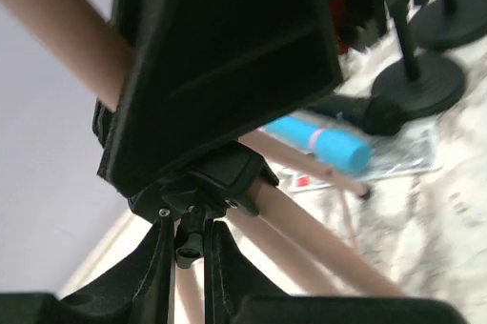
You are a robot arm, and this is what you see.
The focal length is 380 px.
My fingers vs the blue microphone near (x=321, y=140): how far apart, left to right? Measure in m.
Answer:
0.143 meters right.
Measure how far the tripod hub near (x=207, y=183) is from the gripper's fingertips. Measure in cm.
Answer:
2.7 centimeters, roughly.
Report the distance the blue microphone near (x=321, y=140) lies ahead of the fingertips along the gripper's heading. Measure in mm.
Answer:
Estimated 251 millimeters.
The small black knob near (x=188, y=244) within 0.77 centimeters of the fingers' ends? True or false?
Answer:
false
